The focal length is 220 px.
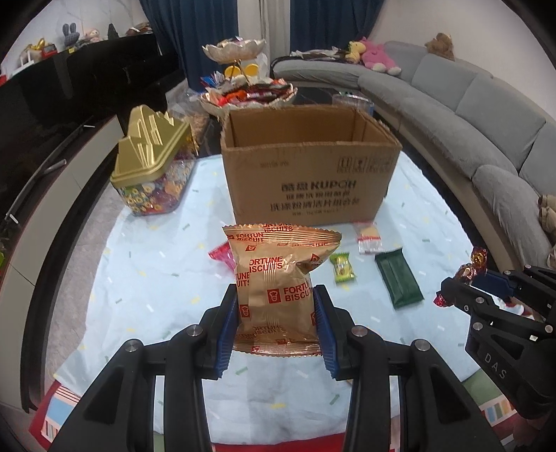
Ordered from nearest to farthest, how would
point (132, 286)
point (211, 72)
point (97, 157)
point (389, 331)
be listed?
point (389, 331), point (132, 286), point (97, 157), point (211, 72)

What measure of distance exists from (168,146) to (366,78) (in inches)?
70.80

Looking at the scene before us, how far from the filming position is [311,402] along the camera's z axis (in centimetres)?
18.1

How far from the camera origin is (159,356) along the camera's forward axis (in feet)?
0.200

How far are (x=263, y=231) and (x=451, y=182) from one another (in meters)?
1.145

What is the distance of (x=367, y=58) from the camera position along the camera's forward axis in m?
1.690

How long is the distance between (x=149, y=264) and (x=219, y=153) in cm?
33.2

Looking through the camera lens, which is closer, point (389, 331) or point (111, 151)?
point (389, 331)

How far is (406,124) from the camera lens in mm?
1096

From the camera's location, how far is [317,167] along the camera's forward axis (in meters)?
0.255

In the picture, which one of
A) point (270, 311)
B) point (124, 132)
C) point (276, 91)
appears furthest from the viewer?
point (124, 132)

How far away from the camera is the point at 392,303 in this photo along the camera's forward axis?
255 millimetres

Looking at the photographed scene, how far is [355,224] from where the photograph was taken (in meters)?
0.344

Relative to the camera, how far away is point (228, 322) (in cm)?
8.1

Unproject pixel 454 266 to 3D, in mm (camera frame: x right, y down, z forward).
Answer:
(310, 66, 281)

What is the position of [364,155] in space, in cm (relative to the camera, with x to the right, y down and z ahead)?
(10.7, -8.8, 24.5)

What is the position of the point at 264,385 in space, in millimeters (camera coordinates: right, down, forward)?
(-15, 178, 197)

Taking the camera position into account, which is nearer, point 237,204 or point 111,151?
point 237,204

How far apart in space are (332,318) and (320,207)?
0.240 meters

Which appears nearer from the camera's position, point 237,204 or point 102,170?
point 237,204

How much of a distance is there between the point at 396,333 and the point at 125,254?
44.5 cm

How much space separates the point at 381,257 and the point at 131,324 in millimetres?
381

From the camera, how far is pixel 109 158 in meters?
1.154
